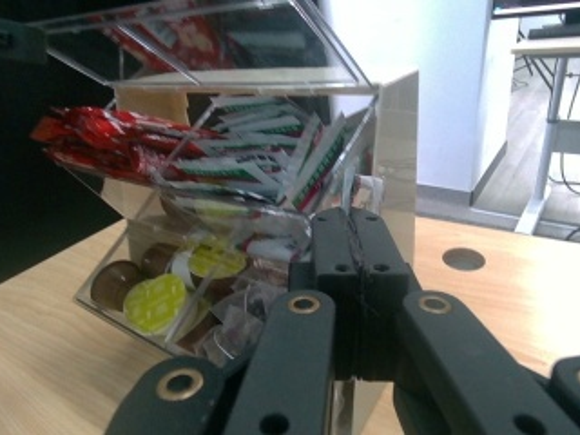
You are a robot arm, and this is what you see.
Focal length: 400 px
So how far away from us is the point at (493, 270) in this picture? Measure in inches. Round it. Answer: 18 inches.
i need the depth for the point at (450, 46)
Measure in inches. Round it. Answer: 62 inches.
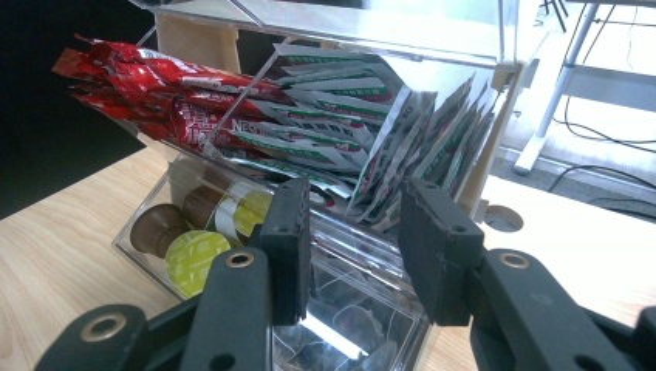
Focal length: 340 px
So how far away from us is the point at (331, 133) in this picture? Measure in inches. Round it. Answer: 7 inches.
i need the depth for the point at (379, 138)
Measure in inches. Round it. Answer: 6 inches.
